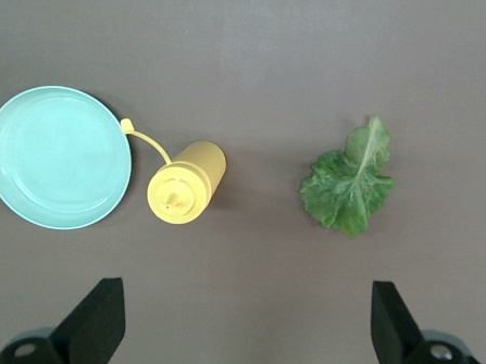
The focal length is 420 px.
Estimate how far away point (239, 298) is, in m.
0.62
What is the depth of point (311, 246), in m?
0.61
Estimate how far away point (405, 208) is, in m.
0.60
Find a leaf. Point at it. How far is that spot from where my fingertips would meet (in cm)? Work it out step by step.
Where the fingertips would meet: pixel (252, 292), depth ≈ 16.4 cm
Leaf: pixel (346, 188), depth ≈ 58.0 cm
Forward = object depth - fingertip depth = 58.0 - 16.4 = 41.6 cm
Right of the fingertips ≈ 10.2 cm
Down from the fingertips ≈ 0.9 cm
Distance = √(forward² + right² + down²) = √(41.6² + 10.2² + 0.9²) = 42.8 cm
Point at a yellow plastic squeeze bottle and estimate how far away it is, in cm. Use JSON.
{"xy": [182, 188], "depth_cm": 42.2}
